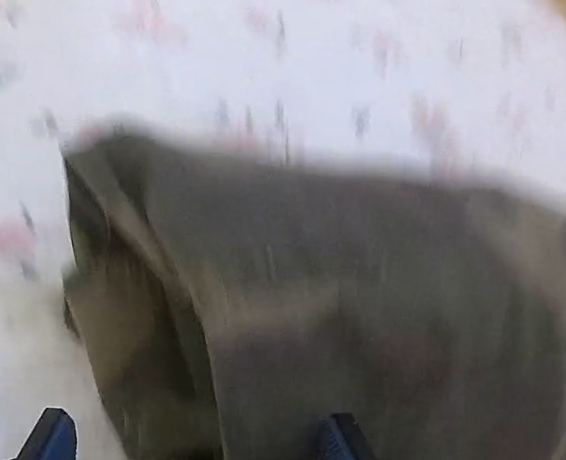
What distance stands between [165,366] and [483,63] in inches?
16.49

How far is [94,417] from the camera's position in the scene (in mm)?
167

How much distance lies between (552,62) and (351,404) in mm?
558

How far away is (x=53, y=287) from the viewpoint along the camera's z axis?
0.604 ft

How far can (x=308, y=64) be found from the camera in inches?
12.43

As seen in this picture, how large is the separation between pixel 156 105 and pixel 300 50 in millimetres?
122

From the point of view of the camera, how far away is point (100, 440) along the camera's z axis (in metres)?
0.164

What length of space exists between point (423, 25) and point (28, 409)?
1.397 ft

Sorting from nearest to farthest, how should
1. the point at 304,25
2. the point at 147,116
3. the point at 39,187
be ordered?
the point at 39,187
the point at 147,116
the point at 304,25

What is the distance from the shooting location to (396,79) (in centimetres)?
35.0

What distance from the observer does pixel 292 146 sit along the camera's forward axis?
27.6 centimetres

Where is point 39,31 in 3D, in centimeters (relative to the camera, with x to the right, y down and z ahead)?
(-13.7, -12.4, 24.0)

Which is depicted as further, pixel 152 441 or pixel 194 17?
pixel 194 17

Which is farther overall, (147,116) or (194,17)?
(194,17)

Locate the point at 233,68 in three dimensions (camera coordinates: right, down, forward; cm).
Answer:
(-2.8, -10.1, 28.5)

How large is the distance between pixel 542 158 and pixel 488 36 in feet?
0.492

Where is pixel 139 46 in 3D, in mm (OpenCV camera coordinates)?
(-81, -112, 264)

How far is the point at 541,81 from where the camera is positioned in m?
0.460

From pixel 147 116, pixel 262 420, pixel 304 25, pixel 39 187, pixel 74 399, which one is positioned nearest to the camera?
pixel 262 420

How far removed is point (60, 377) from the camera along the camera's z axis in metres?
0.170

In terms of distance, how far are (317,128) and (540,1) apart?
0.581 m

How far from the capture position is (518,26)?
50.3 cm

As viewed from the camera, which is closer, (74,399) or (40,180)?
(74,399)
